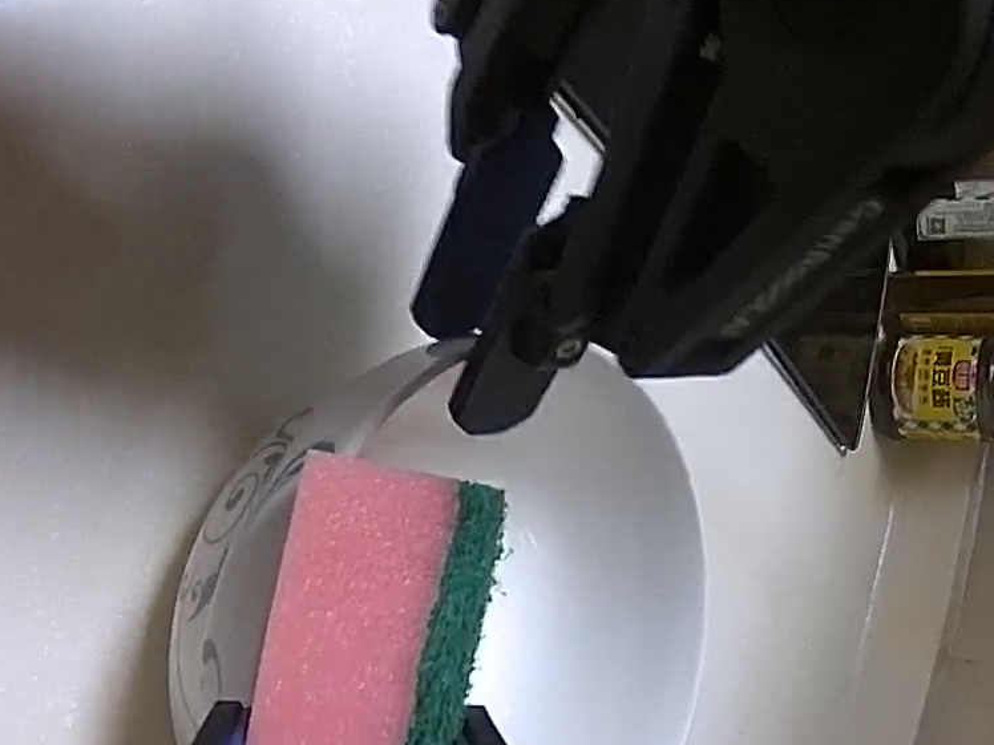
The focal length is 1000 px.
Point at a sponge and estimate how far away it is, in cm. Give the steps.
Position in the image: (388, 555)
Endpoints: (260, 666), (463, 710)
Size in pixels = √((463 - 260)² + (710 - 666)²) = 208 px
Physical size ≈ 2.8 cm
Distance = focal length · physical size / size in pixels = 1000 · 2.8 / 208 = 13.5 cm
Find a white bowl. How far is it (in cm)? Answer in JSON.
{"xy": [588, 669], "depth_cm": 24.7}
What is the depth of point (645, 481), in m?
0.237
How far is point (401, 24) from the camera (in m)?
0.288
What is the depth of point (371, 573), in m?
0.137
